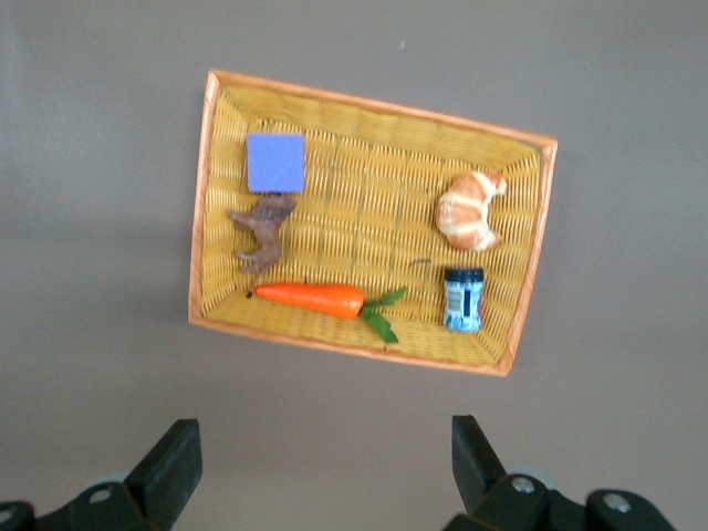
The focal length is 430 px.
Prompt: Before I pick it up, is the small blue-topped can at (462, 282) wider than 2.6 centimetres?
(a) Yes
(b) No
Response: a

Prompt: Before I pick it up, is the basket at (382, 160) wider than 87 centimetres?
(a) Yes
(b) No
Response: b

Prompt: Please, the length of the small blue-topped can at (462, 282)?
(a) 5.4 centimetres
(b) 7.7 centimetres
(c) 2.7 centimetres
(d) 3.8 centimetres
Response: b

Prompt: Distance from the small blue-topped can at (462, 282) to the basket at (382, 160)?
(a) 9.0 centimetres
(b) 17.9 centimetres
Response: b

